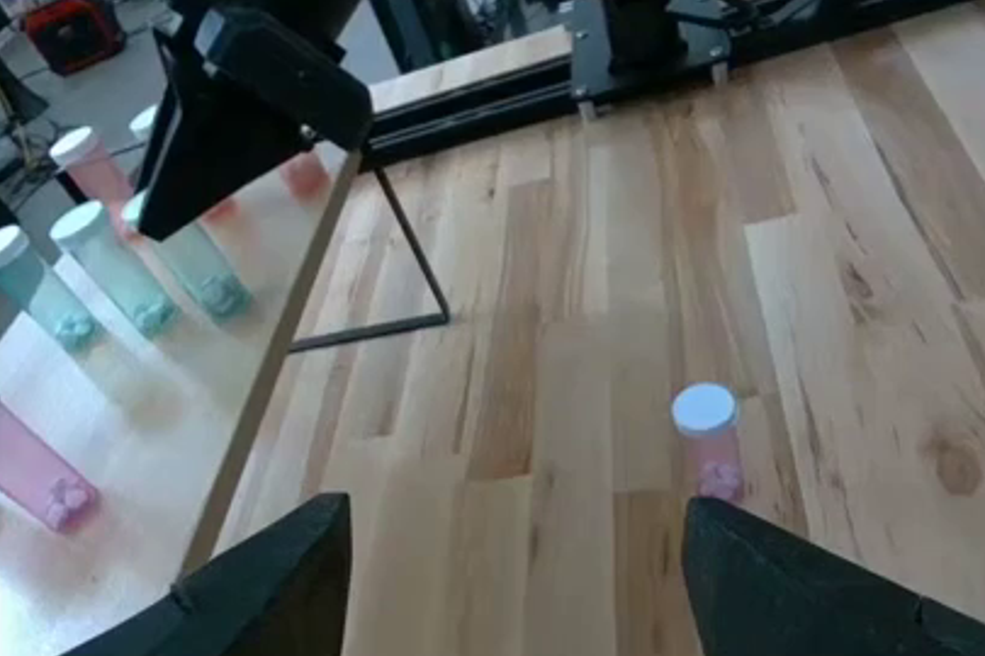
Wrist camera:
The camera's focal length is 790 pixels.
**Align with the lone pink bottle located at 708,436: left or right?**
Right.

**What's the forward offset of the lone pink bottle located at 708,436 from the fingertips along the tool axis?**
About 8.6 inches.

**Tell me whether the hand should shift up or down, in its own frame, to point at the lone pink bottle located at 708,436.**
Down.

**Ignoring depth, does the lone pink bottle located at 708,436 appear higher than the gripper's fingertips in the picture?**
Yes.

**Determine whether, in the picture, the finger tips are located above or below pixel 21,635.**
Above.

